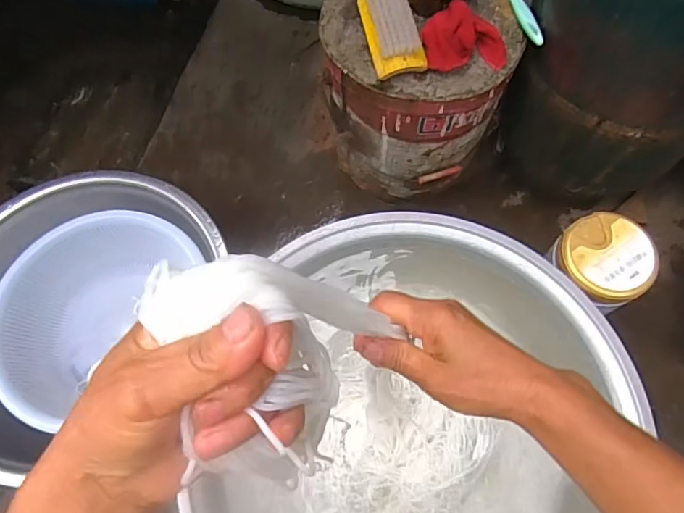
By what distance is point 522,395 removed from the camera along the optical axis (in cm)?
31.6

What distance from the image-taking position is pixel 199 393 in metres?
0.203

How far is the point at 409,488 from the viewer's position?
2.168 feet

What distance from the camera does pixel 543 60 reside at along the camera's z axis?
639 millimetres

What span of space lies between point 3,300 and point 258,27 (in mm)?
659

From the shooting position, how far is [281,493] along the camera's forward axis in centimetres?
64.9

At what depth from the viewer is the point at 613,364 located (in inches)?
26.18

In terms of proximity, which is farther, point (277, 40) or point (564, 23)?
point (277, 40)

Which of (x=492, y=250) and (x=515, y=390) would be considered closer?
(x=515, y=390)

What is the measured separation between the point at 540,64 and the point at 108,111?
0.892 metres

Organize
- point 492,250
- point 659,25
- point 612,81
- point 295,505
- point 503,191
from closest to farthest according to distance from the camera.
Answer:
point 659,25, point 612,81, point 295,505, point 492,250, point 503,191

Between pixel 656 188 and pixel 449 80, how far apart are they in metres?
0.442

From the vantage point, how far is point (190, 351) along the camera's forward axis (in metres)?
0.203

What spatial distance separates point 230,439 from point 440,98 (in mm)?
513

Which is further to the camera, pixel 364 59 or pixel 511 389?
pixel 364 59

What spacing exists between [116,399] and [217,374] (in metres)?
0.038

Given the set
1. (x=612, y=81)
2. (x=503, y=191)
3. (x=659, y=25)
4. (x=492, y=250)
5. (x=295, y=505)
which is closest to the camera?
(x=659, y=25)

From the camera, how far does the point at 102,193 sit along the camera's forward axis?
767 mm

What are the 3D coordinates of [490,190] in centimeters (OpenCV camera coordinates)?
(25.9, -11.7, 90.6)

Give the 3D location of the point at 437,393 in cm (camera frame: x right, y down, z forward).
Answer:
(6.0, 8.5, 33.1)

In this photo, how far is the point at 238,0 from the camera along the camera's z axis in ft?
3.335

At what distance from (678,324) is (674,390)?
0.099 metres

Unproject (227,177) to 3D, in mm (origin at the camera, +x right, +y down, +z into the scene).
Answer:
(-207, -143, 929)
